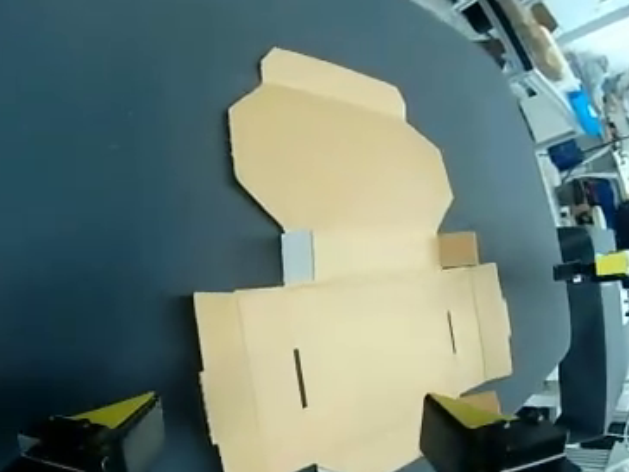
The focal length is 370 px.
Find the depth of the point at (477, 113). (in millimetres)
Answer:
555 mm
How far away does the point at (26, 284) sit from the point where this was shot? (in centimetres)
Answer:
16.6 cm
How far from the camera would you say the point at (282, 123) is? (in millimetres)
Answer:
303 mm
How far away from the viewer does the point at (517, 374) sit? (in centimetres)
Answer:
44.1 cm
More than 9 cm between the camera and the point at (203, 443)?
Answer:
yes
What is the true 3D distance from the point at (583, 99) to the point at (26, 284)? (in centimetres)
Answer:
218.3 cm
